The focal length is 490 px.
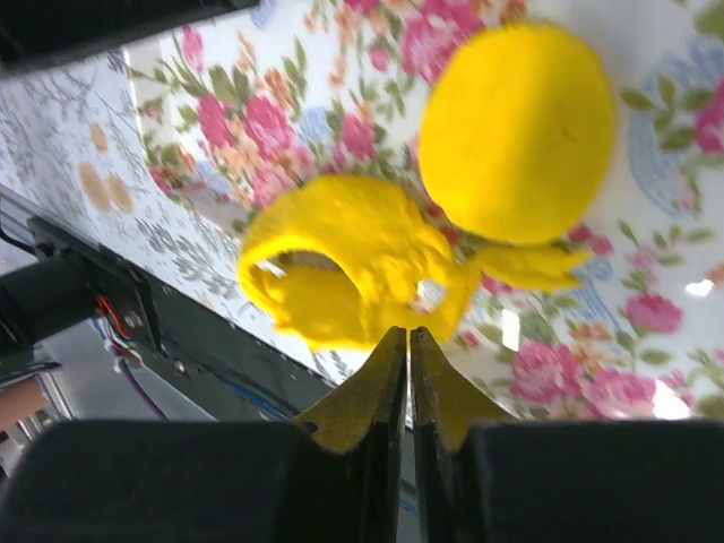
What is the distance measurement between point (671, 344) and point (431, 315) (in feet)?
0.26

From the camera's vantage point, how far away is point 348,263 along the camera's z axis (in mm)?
180

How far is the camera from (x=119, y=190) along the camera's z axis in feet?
1.19

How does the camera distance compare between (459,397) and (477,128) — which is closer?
(459,397)

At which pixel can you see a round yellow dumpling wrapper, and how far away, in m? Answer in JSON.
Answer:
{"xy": [517, 129], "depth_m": 0.136}

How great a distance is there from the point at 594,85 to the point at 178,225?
10.67 inches

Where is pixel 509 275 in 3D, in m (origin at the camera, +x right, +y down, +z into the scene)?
(0.050, 0.001, 0.160)

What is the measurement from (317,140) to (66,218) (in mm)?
353

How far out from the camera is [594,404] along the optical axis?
16.9 cm

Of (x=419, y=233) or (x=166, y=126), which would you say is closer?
(x=419, y=233)

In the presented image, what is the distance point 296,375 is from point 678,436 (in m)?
0.29

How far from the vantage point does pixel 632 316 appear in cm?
14.5

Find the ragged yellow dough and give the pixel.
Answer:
[339,272]

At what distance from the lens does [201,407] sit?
43.1 centimetres

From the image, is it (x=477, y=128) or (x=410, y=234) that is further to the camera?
(x=410, y=234)

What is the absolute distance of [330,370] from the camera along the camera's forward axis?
0.28m

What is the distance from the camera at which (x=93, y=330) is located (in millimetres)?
556

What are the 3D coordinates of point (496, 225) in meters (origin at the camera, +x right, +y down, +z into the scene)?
(0.044, -0.015, 0.155)

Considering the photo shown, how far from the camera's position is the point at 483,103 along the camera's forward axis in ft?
0.46
